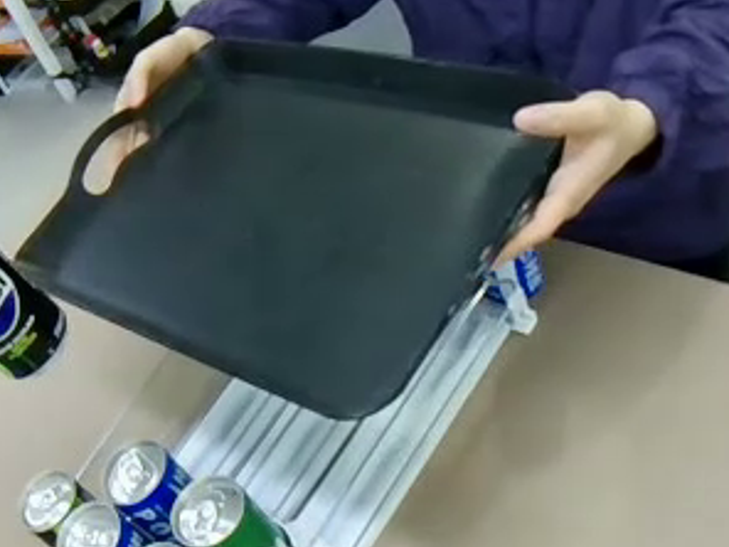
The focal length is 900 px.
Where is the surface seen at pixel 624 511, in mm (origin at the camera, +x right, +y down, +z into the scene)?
(183, 168, 603)

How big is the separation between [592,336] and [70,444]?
53.1cm

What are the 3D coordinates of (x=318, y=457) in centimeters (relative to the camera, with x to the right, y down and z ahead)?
(-4.1, 15.9, 77.3)

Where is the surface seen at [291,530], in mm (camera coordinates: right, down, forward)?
(-64, 214, 733)

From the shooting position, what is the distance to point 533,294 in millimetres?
772

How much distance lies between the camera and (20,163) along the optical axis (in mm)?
2910

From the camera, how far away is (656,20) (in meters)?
0.595

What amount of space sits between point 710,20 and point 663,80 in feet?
0.233

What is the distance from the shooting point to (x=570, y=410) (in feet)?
2.231

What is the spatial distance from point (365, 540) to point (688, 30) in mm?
452

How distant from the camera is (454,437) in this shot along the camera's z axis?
71.7 cm

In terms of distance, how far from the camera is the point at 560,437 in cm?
66.9

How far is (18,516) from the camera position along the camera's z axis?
2.748ft

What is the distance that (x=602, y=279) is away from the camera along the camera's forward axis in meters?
0.750

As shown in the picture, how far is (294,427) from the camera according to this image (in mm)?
807
